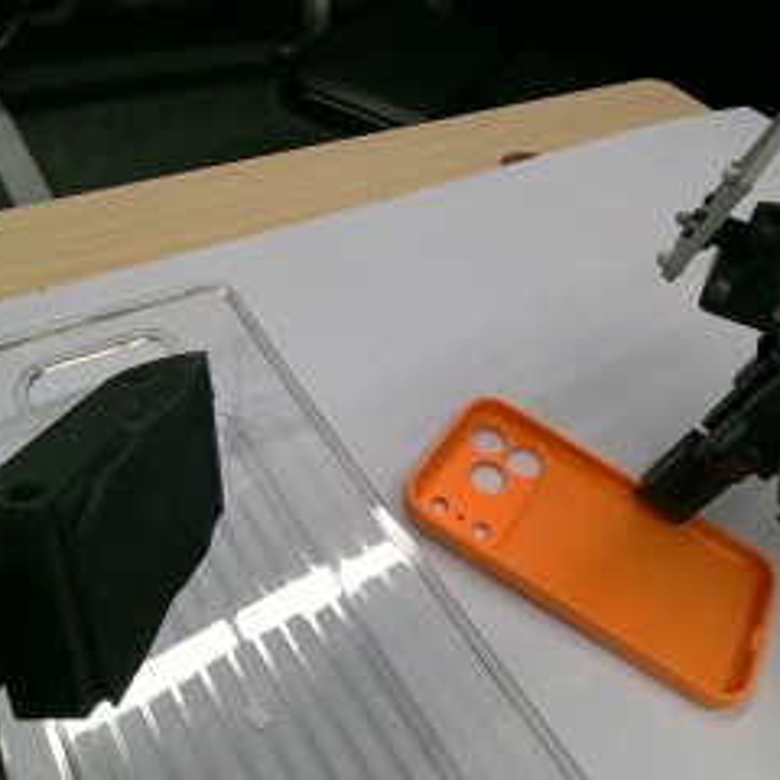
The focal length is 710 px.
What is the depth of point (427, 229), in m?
0.428
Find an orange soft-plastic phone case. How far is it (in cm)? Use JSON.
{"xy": [661, 586], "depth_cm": 29.5}
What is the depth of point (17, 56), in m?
1.627
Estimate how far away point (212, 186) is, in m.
0.448
